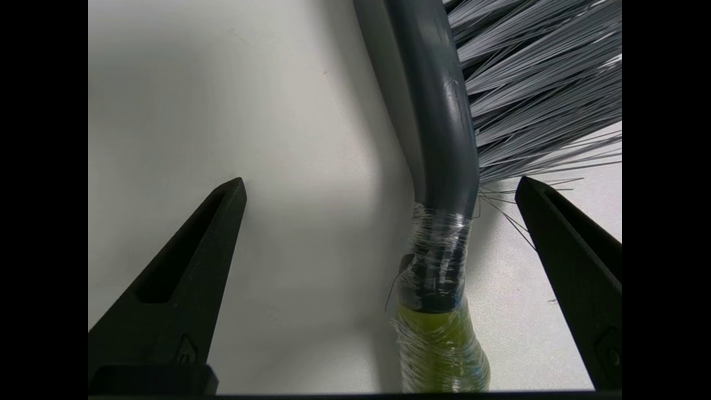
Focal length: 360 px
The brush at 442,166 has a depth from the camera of 11 cm.
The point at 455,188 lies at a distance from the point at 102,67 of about 13 cm.
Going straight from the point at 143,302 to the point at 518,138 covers 11 cm.
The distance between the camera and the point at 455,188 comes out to 11 cm.
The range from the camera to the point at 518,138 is 11 cm.
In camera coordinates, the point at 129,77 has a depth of 13 cm.
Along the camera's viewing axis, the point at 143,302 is 7 cm out.
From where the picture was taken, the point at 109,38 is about 13 cm away.
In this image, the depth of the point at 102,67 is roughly 13 cm.
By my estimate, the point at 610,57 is 10 cm from the camera.
